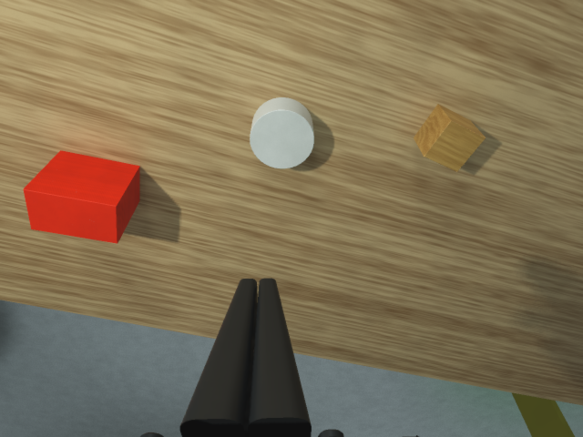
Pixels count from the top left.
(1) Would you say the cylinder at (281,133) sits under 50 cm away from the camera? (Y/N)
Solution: Y
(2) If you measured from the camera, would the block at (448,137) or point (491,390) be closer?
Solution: the block at (448,137)
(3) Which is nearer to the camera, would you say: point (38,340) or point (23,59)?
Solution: point (23,59)
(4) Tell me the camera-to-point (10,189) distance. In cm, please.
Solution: 41.4 cm
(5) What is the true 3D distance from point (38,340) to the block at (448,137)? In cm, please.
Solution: 223.5 cm
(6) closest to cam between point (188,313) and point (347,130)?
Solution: point (347,130)
